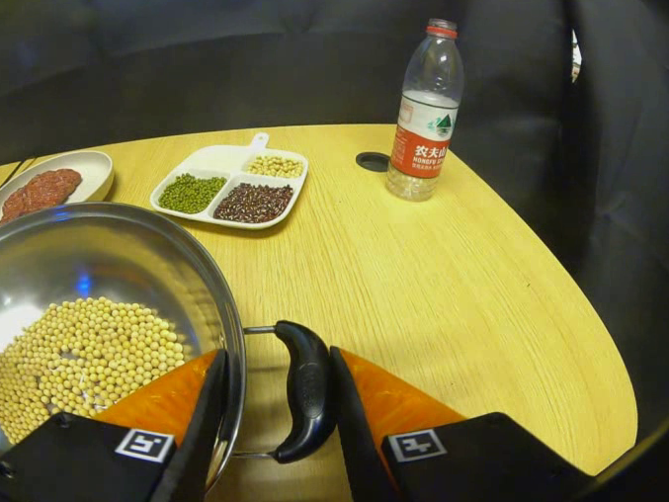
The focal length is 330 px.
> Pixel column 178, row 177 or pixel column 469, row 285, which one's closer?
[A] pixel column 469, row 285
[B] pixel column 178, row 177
[A] pixel column 469, row 285
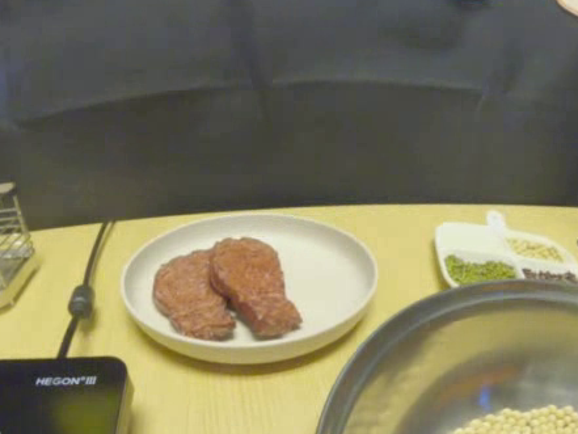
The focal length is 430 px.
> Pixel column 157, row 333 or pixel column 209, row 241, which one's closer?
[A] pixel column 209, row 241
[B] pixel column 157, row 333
[B] pixel column 157, row 333
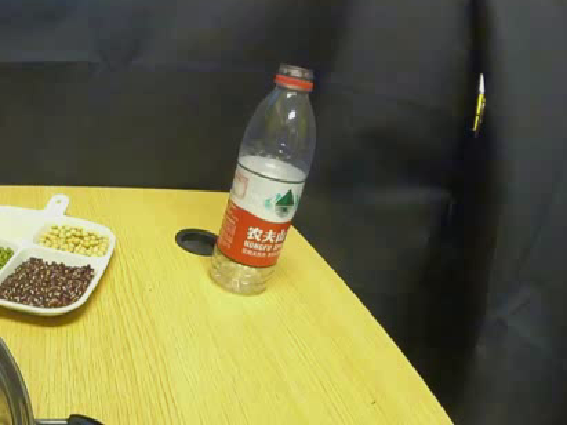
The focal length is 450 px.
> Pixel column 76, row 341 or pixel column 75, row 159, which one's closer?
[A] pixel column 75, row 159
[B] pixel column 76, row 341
[B] pixel column 76, row 341
